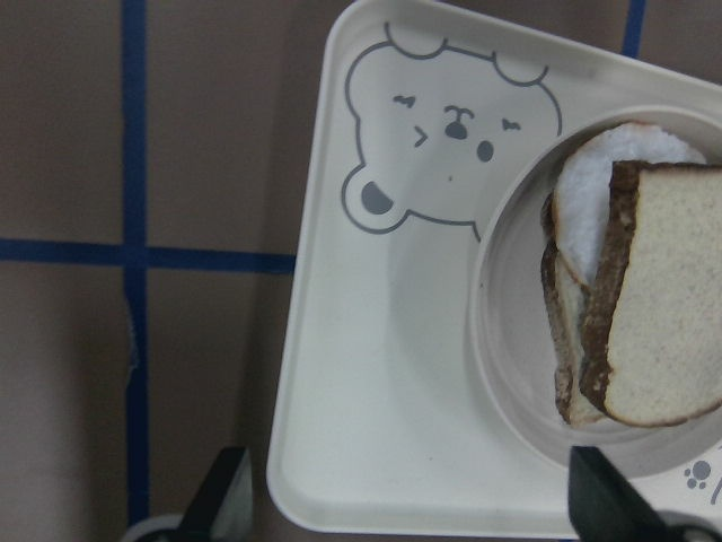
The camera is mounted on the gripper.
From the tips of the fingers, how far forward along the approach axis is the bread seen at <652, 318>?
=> 9.3 cm
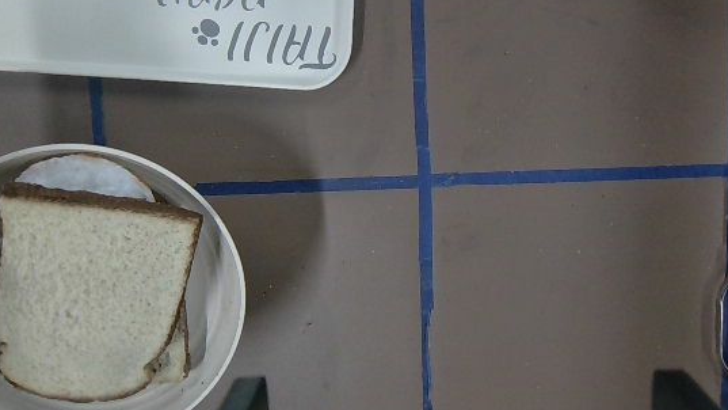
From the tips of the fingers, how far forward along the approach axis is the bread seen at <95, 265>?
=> 26.6 cm
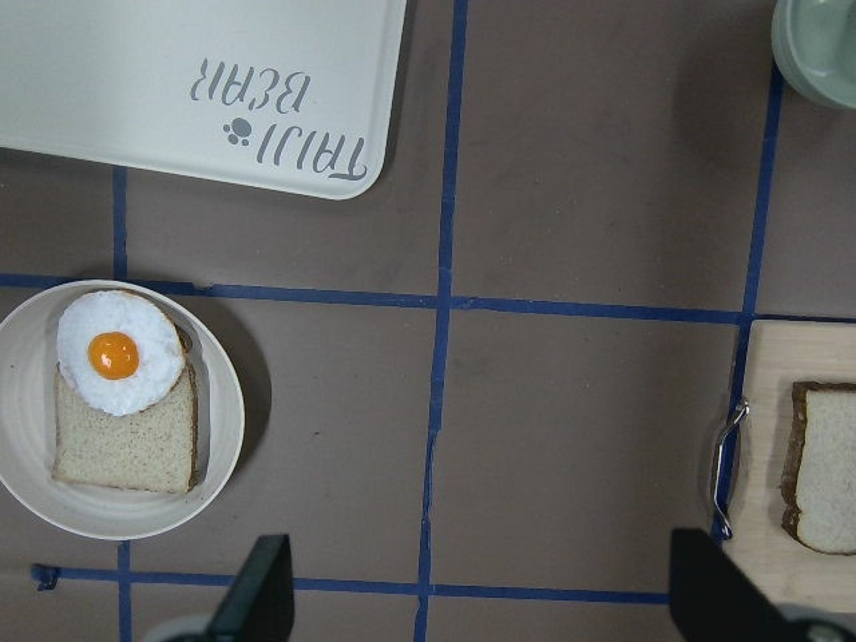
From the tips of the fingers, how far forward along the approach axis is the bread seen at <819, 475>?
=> 30.9 cm
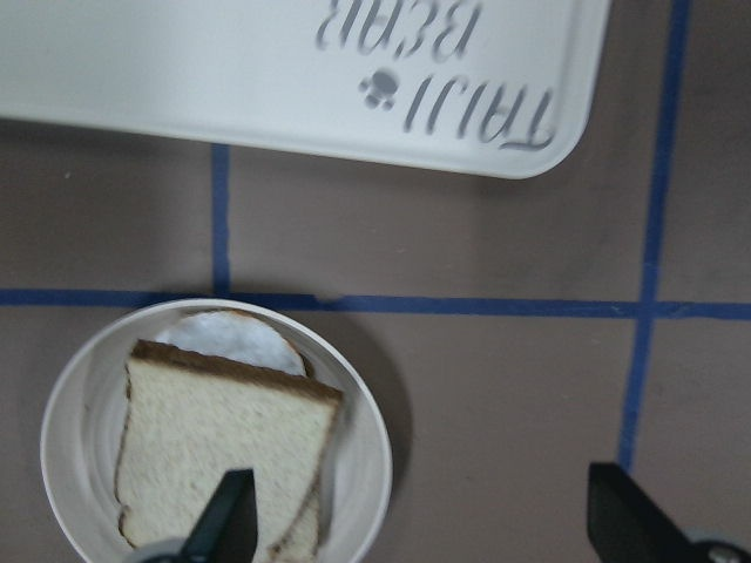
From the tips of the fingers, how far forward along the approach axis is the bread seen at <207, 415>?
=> 12.2 cm
